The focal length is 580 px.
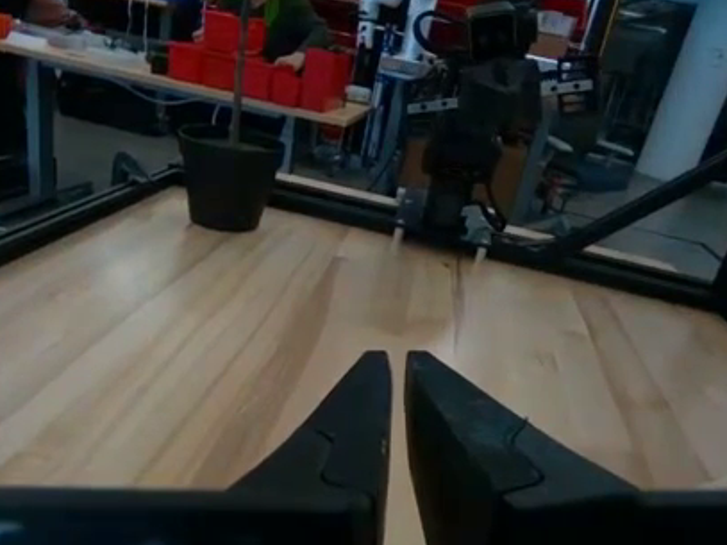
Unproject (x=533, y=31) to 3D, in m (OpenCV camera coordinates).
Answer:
(0.164, -0.233, 0.563)

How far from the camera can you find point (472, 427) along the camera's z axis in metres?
0.074

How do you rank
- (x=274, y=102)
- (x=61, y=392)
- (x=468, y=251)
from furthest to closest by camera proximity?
1. (x=274, y=102)
2. (x=468, y=251)
3. (x=61, y=392)

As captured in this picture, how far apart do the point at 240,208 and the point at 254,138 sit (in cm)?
9.7

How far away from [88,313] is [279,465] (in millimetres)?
425

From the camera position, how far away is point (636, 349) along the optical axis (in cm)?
57.8

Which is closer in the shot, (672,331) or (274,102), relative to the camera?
(672,331)

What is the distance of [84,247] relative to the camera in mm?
545

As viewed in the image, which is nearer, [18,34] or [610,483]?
[610,483]

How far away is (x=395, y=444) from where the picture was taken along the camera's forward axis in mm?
368

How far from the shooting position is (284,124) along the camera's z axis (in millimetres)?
2466

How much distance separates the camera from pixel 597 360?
0.537 metres

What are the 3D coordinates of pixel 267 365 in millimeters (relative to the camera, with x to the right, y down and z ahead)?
(-71, 68, 420)

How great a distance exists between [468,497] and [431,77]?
54.5cm

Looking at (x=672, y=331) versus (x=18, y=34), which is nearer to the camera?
(x=672, y=331)

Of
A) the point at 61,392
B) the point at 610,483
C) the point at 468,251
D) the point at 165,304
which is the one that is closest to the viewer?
the point at 610,483

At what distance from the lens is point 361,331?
0.498 m

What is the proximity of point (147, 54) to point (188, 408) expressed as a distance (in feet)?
8.250

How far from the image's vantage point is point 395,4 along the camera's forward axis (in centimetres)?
242.1

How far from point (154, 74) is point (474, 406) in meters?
2.532

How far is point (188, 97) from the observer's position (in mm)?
2288

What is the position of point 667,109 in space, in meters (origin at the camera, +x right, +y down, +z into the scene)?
(2.570, -1.376, 4.941)

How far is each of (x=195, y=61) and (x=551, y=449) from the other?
243.8 centimetres
